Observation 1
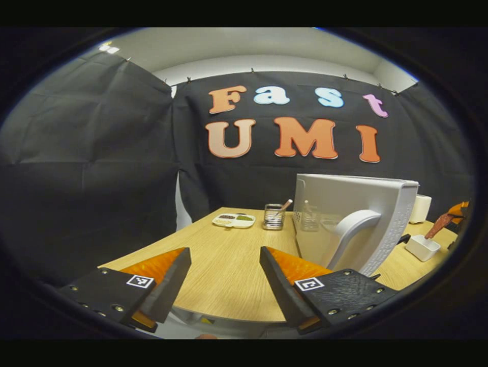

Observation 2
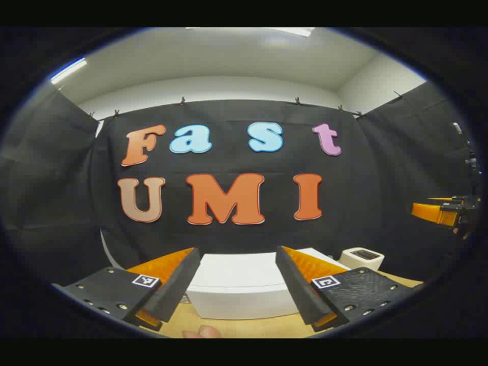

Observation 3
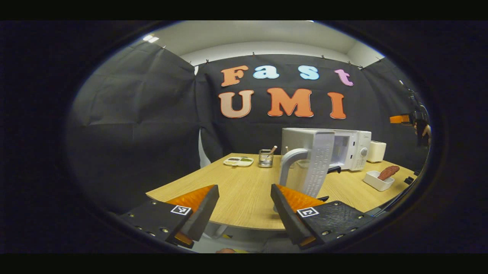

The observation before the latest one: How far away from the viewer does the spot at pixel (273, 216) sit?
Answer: 77.2 centimetres.
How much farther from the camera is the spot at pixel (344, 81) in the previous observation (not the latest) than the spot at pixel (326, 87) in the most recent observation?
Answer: 42.1 centimetres.
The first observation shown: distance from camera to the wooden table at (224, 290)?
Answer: 24.9 centimetres.
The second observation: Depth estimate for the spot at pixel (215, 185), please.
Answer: 78.4 centimetres.
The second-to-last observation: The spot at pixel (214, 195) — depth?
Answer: 77.7 centimetres.
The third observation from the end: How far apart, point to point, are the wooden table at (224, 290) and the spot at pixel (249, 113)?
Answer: 104.8 centimetres.
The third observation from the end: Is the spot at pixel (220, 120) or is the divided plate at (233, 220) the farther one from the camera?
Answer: The spot at pixel (220, 120).
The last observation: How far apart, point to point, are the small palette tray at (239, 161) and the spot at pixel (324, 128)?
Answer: 75.4 centimetres.
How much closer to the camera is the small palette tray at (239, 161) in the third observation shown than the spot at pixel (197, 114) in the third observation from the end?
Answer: 34.2 centimetres.
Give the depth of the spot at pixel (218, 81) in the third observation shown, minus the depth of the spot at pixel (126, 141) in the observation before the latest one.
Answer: 26.7 centimetres.
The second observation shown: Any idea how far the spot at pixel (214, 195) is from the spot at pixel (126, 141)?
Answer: 71.9 centimetres.
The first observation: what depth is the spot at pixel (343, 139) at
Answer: 83.0 centimetres.
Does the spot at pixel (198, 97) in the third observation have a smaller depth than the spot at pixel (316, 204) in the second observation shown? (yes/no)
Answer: No.
